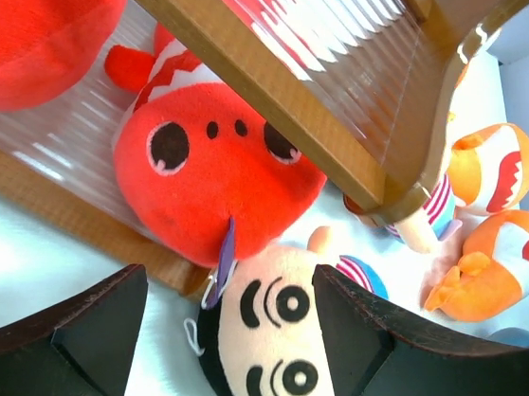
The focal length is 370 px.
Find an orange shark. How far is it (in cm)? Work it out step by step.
Pixel: (495, 167)
Endpoints: (477, 132), (510, 208)
Apparent span = √((510 − 477)² + (208 − 132)²) = 83 px
Actual span ≈ 10.6 cm
Distance from the camera = focal length × actual span / apparent span = 370 × 10.6 / 83 = 47.3 cm
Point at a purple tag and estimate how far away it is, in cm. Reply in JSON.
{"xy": [228, 250], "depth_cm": 16.8}
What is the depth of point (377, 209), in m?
0.15
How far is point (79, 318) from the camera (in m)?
0.09
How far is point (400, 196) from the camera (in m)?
0.15
